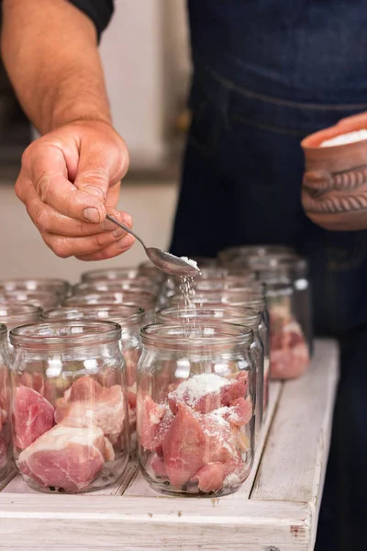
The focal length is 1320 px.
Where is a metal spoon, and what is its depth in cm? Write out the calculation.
Location: (161, 256)
Opposite edges: (105, 217), (196, 275)
Apparent span = √((196 − 105)² + (275 − 217)²) = 108 px
True span ≈ 8.9 cm
Distance = focal length × true span ÷ apparent span = 1320 × 8.9 ÷ 108 = 108.8 cm
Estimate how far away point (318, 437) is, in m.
1.090
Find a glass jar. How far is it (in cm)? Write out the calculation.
Location: (195, 409)
Opposite edges: (195, 493), (197, 324)
Apparent span = √((197 − 195)² + (493 − 324)²) = 169 px
True span ≈ 12.3 cm
Distance = focal length × true span ÷ apparent span = 1320 × 12.3 ÷ 169 = 96.1 cm
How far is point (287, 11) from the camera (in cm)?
139.6
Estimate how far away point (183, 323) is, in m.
1.018
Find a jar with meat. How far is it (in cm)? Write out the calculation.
Location: (69, 405)
Opposite edges: (65, 320), (72, 491)
Apparent span = √((72 − 65)² + (491 − 320)²) = 171 px
True span ≈ 12.5 cm
Distance = focal length × true span ÷ apparent span = 1320 × 12.5 ÷ 171 = 96.5 cm
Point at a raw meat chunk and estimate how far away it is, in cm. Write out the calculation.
Location: (64, 457)
Opposite edges: (19, 467), (105, 448)
Apparent span = √((105 − 19)² + (467 − 448)²) = 88 px
True span ≈ 6.3 cm
Distance = focal length × true span ÷ apparent span = 1320 × 6.3 ÷ 88 = 94.5 cm
